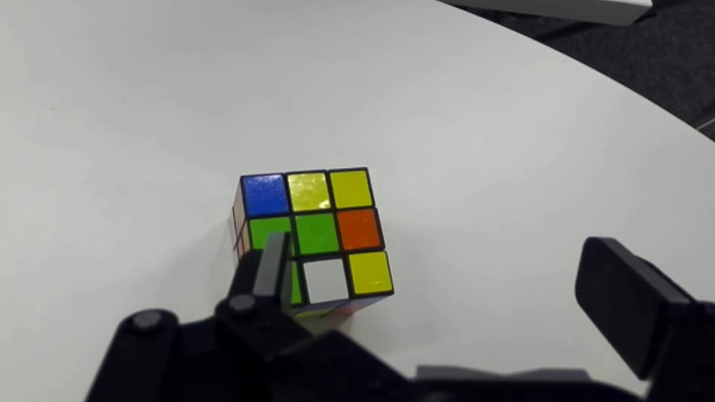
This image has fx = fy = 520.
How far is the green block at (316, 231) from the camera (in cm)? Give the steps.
Actual size ≈ 1.5 cm
Endpoints: (315, 214), (319, 253)
Apparent size = √((319 − 315)² + (253 − 214)²) = 39 px
Distance = focal length × actual size / apparent size = 520 × 1.5 / 39 = 20.0 cm
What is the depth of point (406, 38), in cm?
31.5
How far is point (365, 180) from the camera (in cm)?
21.2
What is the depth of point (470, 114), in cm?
30.7
